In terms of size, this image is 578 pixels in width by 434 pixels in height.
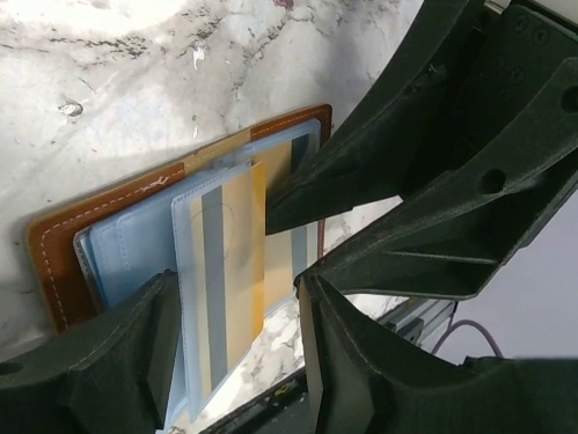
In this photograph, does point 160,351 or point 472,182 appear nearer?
point 160,351

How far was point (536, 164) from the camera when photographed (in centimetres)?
14.8

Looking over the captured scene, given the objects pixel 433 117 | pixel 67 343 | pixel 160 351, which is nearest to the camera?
pixel 67 343

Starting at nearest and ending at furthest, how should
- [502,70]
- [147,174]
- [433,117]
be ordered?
[147,174] < [502,70] < [433,117]

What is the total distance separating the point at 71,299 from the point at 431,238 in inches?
5.20

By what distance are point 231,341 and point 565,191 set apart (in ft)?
0.470

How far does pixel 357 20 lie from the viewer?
247mm

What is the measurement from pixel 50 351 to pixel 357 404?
0.182 feet

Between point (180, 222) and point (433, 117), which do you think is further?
point (433, 117)

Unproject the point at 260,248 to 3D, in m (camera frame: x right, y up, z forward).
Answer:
(-0.013, -0.014, 0.206)

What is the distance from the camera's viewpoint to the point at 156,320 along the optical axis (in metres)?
0.113

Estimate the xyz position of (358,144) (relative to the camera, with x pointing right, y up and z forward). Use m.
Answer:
(0.029, 0.031, 0.196)

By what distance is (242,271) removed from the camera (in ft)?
0.645

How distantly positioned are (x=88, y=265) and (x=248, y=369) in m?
0.144

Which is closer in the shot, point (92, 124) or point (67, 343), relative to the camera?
point (67, 343)

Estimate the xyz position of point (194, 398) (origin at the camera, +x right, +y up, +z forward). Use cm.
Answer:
(-4.0, -7.6, 18.5)

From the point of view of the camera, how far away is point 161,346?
4.66 inches

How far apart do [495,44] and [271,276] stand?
13.9 cm

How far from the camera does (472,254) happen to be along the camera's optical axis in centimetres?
18.5

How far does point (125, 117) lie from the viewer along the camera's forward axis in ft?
0.456

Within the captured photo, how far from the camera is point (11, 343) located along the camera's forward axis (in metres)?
0.126

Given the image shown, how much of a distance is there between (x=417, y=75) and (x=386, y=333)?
126mm

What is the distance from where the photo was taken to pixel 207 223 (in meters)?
0.166
